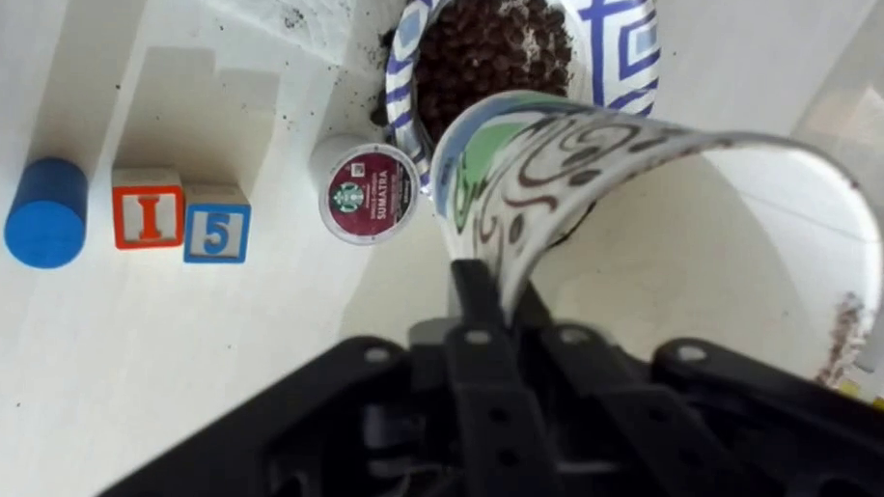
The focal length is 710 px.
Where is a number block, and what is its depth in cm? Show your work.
Pixel: (217, 206)
Endpoints: (217, 185), (217, 262)
Size in the image = 262 - 185 = 77 px
Actual size ≈ 3.7 cm
Depth = focal length * actual size / size in the image = 710 * 3.7 / 77 = 34.1 cm
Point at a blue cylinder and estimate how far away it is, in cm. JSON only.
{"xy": [45, 223], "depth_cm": 27.6}
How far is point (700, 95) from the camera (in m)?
0.419
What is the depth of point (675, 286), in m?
0.205
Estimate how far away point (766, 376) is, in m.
0.115
